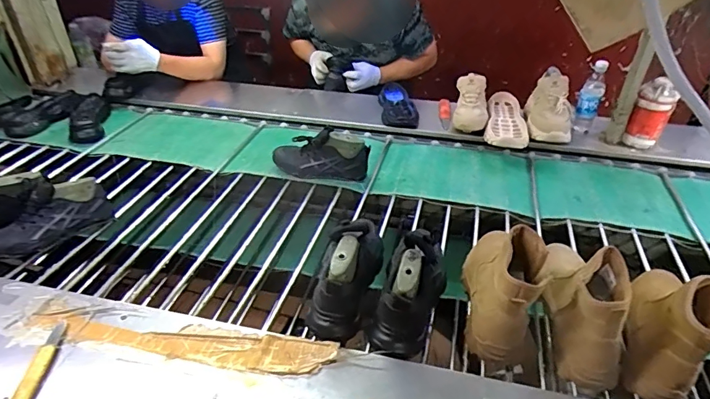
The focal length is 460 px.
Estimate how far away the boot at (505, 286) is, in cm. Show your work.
Edges: (503, 231), (507, 365)
Physical size parallel to the image plane ≈ 23.1 cm
Apparent size = √((507 − 503)² + (365 − 231)²) = 134 px
Depth = focal length × physical size ÷ apparent size = 460 × 23.1 ÷ 134 = 79.3 cm
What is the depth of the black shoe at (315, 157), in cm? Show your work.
Edges: (272, 152), (368, 157)
Physical size parallel to the image plane ≈ 26.1 cm
Apparent size = √((368 − 272)² + (157 − 152)²) = 96 px
Depth = focal length × physical size ÷ apparent size = 460 × 26.1 ÷ 96 = 125.1 cm
